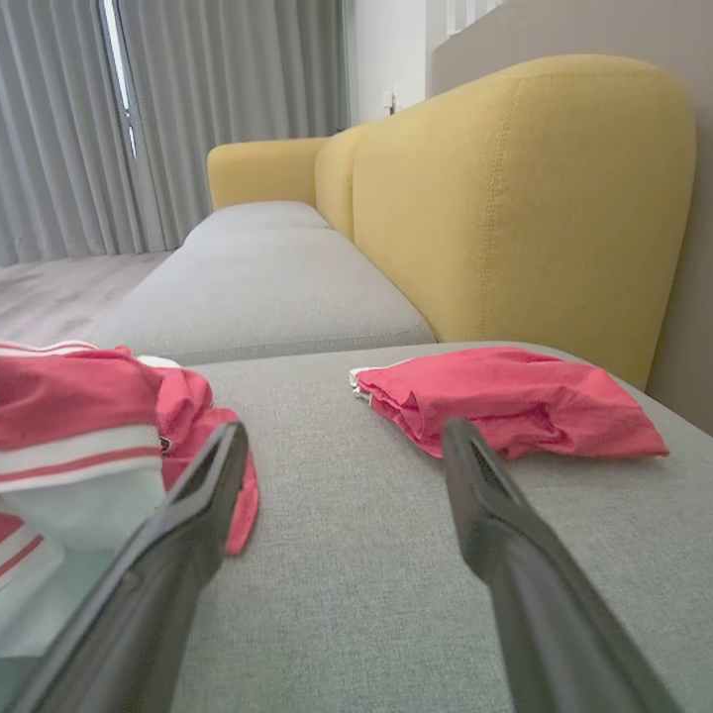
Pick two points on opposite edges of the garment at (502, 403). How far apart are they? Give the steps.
True size ≈ 18.4 cm
Edges: (372, 405), (634, 401)
Size in pixels = sqrt((634 - 372)^2 + (405 - 401)^2) = 262 px
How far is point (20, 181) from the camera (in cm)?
334.1
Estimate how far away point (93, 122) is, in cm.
325.1
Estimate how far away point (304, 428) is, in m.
0.38
